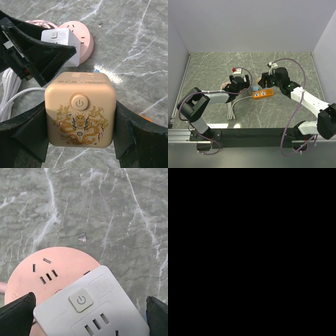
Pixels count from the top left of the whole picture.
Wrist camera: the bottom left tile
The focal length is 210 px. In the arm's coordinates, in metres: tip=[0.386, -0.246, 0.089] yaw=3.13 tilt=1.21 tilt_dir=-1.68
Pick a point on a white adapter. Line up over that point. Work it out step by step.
White adapter: pixel (94, 326)
Where the gripper would land: (90, 299)
Error right in the image ≈ 0.000 m
Error up in the image ≈ -0.020 m
Image right, in the arm's axes = (cos(yaw), sin(yaw)) = (cos(3.13), sin(3.13)) = (-1.000, 0.012)
Image up, in the arm's axes = (-sin(yaw), cos(yaw)) = (-0.012, -1.000)
Move = error right × image right + error up × image up = 0.000 × (-1.000, 0.012) + (-0.020) × (-0.012, -1.000) = (0.000, 0.020) m
Target = tip + move = (0.386, -0.246) + (0.000, 0.020) = (0.386, -0.226) m
Distance to move = √(0.000² + 0.020²) = 0.02000 m
Lined up already (within 0.02 m)? 0.02000 ≥ 0.02, so no
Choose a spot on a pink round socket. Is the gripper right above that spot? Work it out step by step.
Pink round socket: pixel (44, 272)
Where the gripper would land: (90, 299)
Error right in the image ≈ -0.034 m
Error up in the image ≈ 0.033 m
Image right, in the arm's axes = (cos(yaw), sin(yaw)) = (cos(3.13), sin(3.13)) = (-1.000, 0.012)
Image up, in the arm's axes = (-sin(yaw), cos(yaw)) = (-0.012, -1.000)
Move = error right × image right + error up × image up = -0.034 × (-1.000, 0.012) + 0.033 × (-0.012, -1.000) = (0.034, -0.033) m
Target = tip + move = (0.386, -0.246) + (0.034, -0.033) = (0.420, -0.279) m
Distance to move = √(0.034² + (-0.033)²) = 0.047 m
Lined up (within 0.02 m)? 0.047 ≥ 0.02, so no
